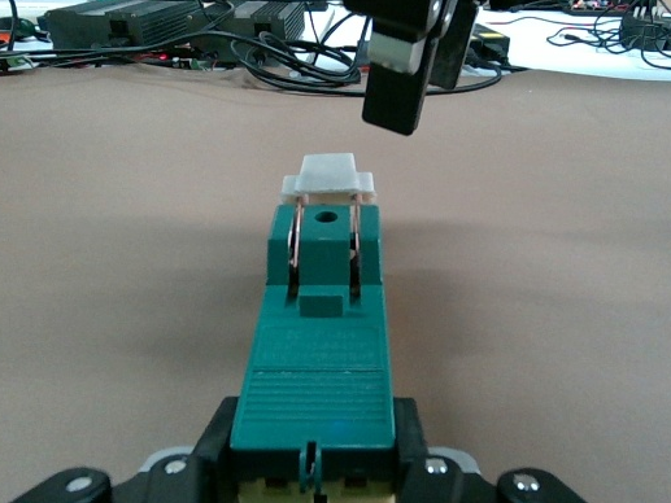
Question: Looking at this photo, what's the depth of the block seen at 319,358? (in meters) Roughly is fine.
Answer: Approximately 0.15 m.

Question: Looking at this photo, what's the depth of pixel 29,307? (in meters) Roughly is fine.
Answer: Approximately 0.23 m.

Question: Looking at this photo, what's the depth of pixel 386,491? (in meters) Roughly is fine.
Answer: Approximately 0.13 m.

Question: Looking at this photo, what's the depth of pixel 341,272? (in meters) Roughly is fine.
Answer: Approximately 0.18 m.

